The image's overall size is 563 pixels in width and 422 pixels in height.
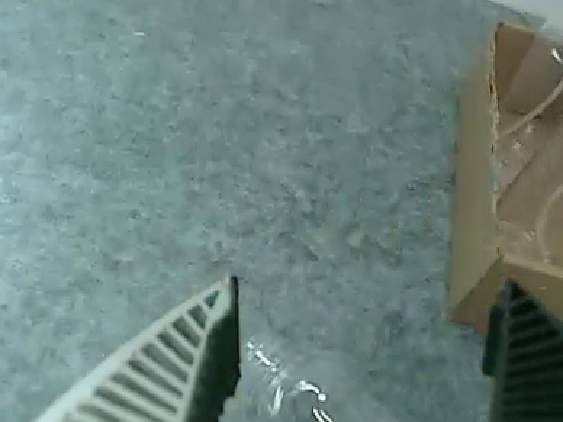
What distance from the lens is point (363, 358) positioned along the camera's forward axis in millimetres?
308

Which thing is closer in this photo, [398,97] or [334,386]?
[334,386]

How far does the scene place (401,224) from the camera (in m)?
0.36

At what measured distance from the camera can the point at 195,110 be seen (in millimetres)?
379

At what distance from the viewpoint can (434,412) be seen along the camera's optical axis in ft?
0.99

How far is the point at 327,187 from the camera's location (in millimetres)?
363

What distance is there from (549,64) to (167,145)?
0.22m

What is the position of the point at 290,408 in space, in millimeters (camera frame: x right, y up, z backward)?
(4, -87, -290)

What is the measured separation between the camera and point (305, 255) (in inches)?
13.23

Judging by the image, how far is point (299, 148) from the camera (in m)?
0.38

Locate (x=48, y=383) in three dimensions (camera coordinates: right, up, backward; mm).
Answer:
(-96, -71, -277)

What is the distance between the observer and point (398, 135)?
1.315ft

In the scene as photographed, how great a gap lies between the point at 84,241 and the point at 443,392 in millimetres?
185

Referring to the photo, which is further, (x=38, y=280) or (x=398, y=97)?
(x=398, y=97)

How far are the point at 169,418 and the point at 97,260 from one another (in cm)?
23.0

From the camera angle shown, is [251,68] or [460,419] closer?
[460,419]

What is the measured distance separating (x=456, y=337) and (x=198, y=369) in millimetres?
248
